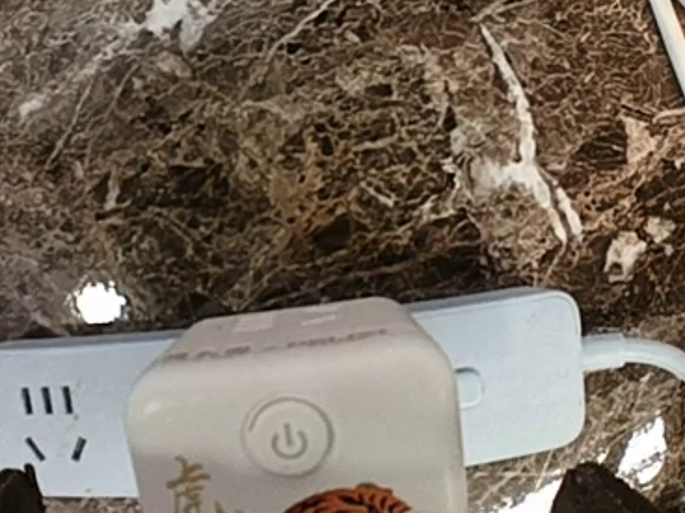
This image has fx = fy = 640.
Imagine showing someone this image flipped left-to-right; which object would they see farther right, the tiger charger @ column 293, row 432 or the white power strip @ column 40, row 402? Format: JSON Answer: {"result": "the white power strip"}
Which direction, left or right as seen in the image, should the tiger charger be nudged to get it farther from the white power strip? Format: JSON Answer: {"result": "right"}
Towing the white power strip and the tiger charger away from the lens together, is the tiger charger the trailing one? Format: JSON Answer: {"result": "yes"}
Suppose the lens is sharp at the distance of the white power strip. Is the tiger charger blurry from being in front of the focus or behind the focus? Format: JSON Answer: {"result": "in front of the focus"}
